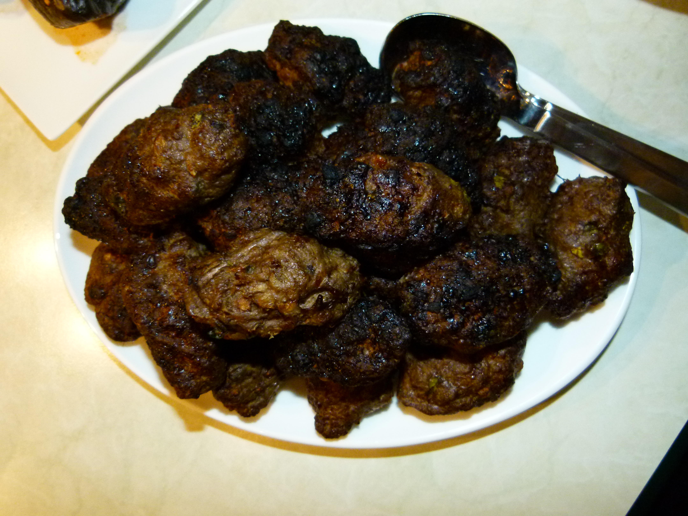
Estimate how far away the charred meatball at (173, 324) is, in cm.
24.9
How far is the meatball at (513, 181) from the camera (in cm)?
27.8
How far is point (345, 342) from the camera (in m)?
0.23
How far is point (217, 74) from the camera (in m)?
0.28
